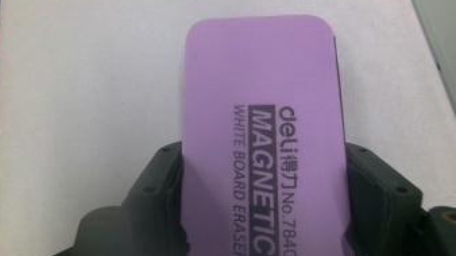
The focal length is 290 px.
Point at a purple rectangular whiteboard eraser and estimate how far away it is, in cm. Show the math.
Position in the image: (265, 209)
Edges: (184, 161), (344, 161)
Size in the image = 344 - 184 = 160 px
Physical size ≈ 4.6 cm
Depth = focal length × physical size / size in the image = 290 × 4.6 / 160 = 8.3 cm
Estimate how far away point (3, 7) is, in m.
0.142
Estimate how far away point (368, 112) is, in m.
0.120
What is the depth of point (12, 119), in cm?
12.7
